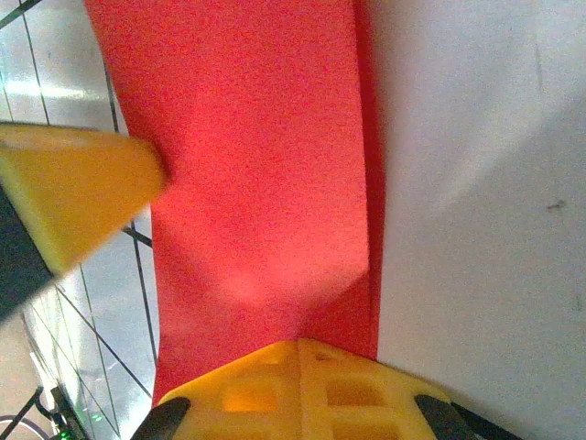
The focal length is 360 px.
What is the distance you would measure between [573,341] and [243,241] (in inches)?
2.56

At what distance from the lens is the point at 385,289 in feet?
0.208

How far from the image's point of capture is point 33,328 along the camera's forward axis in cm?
50.9

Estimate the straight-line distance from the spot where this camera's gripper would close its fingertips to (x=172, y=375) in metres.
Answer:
0.071

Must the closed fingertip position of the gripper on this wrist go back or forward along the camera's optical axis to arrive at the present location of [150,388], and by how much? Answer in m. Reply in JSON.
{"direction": "forward", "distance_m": 0.090}

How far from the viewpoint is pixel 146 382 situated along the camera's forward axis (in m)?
0.184

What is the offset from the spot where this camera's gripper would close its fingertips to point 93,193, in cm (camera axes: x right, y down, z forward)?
(-5.4, -4.2, 0.1)

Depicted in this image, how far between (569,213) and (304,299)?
0.167ft

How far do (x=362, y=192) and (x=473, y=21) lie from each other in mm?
28

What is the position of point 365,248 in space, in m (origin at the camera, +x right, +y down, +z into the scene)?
(0.013, 0.004, 0.065)

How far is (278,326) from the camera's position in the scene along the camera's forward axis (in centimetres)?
8.8

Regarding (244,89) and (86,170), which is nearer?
(244,89)

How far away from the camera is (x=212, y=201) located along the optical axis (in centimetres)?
9.3

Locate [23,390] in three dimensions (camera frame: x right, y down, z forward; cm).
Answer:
(-49.8, 30.7, 66.3)

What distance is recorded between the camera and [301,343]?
0.084 metres

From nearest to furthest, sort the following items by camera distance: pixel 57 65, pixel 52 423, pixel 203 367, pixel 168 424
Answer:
pixel 168 424, pixel 203 367, pixel 57 65, pixel 52 423

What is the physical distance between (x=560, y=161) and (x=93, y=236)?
0.328 ft

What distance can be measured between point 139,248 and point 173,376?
0.051m

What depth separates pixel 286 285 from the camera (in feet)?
0.268

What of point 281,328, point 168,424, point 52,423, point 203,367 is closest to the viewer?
point 168,424

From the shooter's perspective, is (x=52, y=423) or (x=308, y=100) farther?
(x=52, y=423)

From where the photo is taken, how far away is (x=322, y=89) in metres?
0.061

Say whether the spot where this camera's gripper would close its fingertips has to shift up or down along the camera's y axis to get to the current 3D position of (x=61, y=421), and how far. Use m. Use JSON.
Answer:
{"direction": "down", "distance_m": 0.212}

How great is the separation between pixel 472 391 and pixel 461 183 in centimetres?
3.3

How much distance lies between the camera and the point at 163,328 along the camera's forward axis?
0.439 ft

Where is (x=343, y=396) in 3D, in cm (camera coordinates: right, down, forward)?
(1.0, 3.4, 7.0)

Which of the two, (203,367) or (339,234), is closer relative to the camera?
(339,234)
